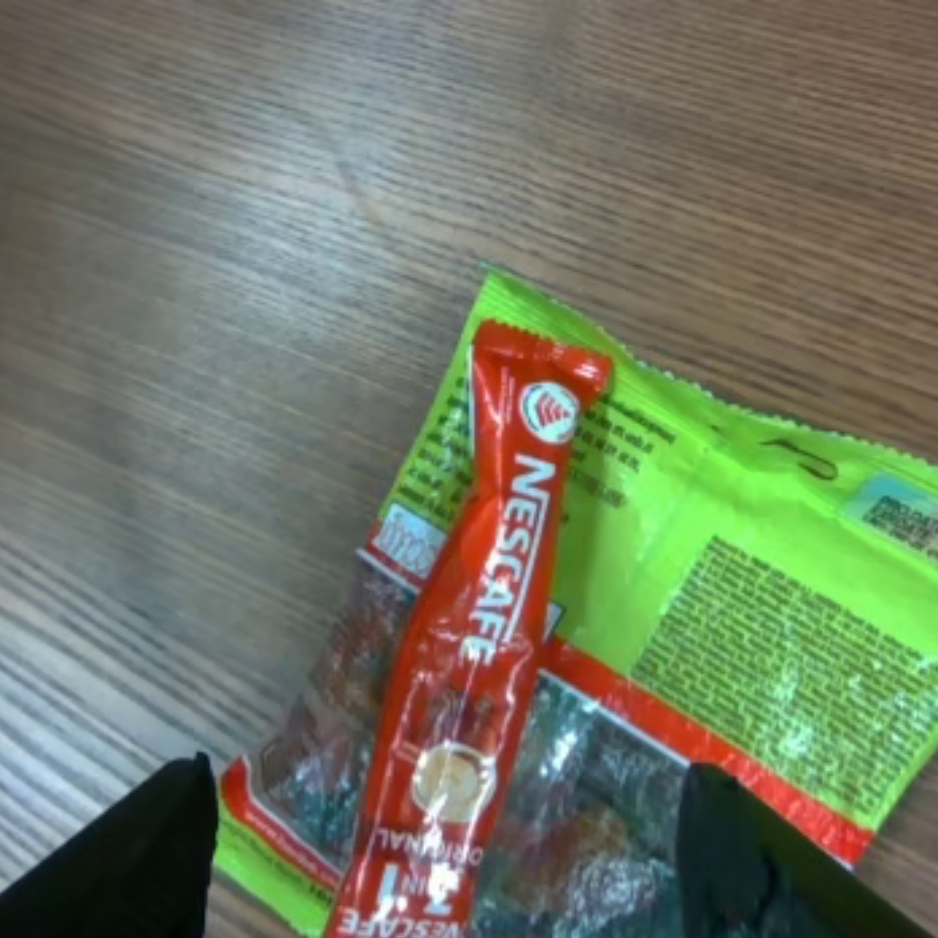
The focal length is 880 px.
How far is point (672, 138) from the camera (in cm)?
21.6
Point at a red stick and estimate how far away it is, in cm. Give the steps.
Position in the image: (467, 648)
Edge pixels: (402, 644), (537, 679)
Size in pixels = √((537 - 402)² + (679 - 644)²) = 139 px
Actual size ≈ 3.1 cm
Distance from the camera = focal length × actual size / size in pixels = 880 × 3.1 / 139 = 19.6 cm
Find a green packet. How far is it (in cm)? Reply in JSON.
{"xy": [807, 621], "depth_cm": 19.2}
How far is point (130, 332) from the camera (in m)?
0.255
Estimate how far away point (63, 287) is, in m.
0.263
